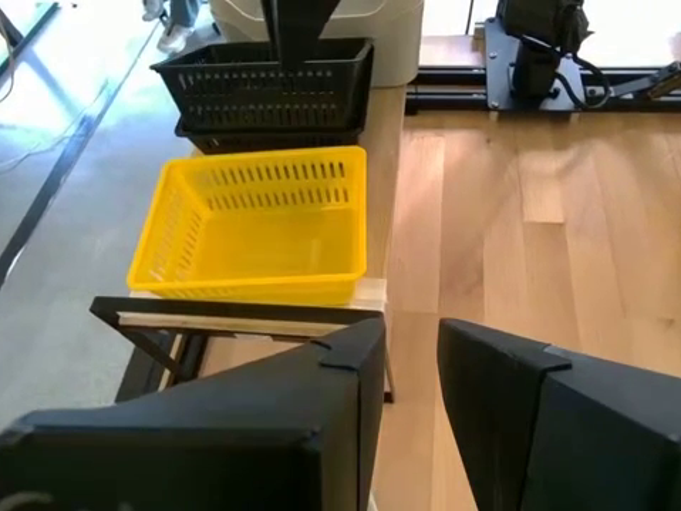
Side of the yellow basket at (255, 239) the gripper is on (as seen in the image): right
In the image, the sideways direction away from the black slatted basket at (235, 93) for the gripper is right.
Along the image's vertical axis, the yellow basket at (255, 239) is displaced from the black slatted basket at (235, 93) in this direction: down.
